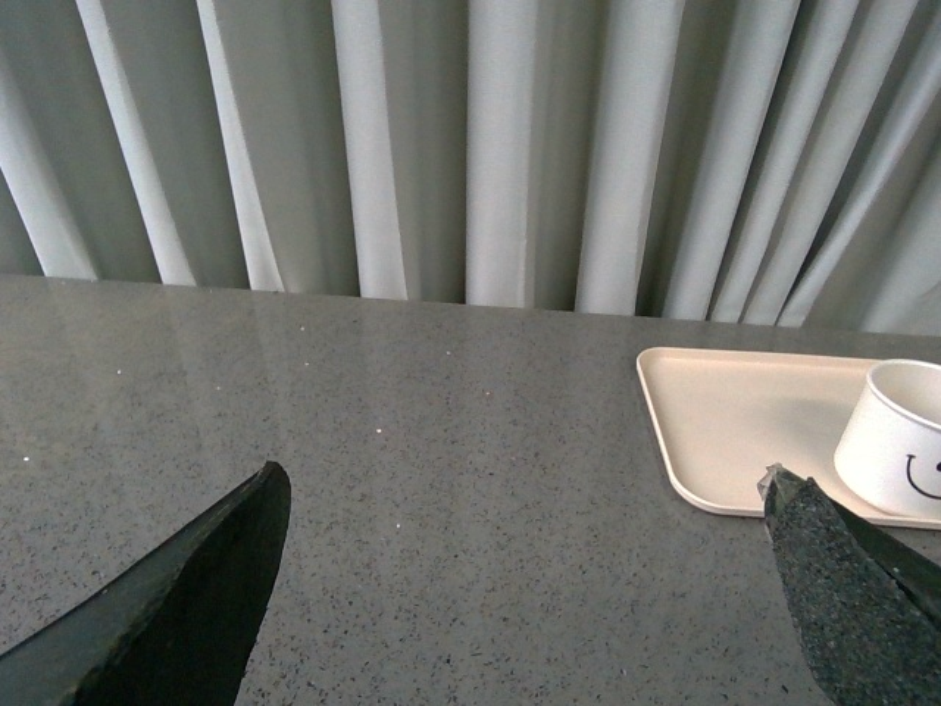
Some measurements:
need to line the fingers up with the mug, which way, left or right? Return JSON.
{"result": "right"}
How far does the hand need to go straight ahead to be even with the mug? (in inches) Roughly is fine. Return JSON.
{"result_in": 9}
